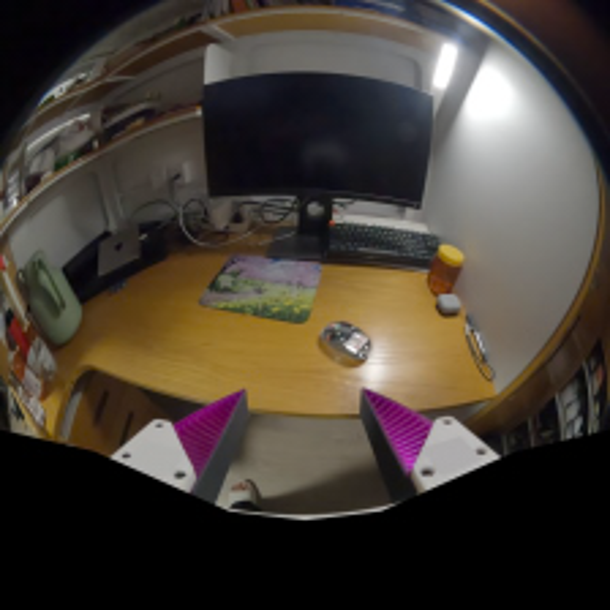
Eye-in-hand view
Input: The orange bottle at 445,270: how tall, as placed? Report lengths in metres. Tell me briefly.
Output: It stands 0.115 meters high.
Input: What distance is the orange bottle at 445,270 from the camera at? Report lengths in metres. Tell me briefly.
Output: Somewhere near 0.522 meters.
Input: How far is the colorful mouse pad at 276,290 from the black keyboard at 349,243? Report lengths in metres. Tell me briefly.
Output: The distance is about 0.236 meters.
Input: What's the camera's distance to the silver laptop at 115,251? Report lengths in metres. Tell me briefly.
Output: Maybe 0.611 meters.
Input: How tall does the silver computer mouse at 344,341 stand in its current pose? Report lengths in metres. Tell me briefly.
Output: It stands 0.032 meters high.
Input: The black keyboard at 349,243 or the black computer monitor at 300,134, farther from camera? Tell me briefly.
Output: It's the black keyboard.
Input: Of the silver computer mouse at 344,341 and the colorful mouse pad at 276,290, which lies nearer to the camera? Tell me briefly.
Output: Pretty sure it's the silver computer mouse.
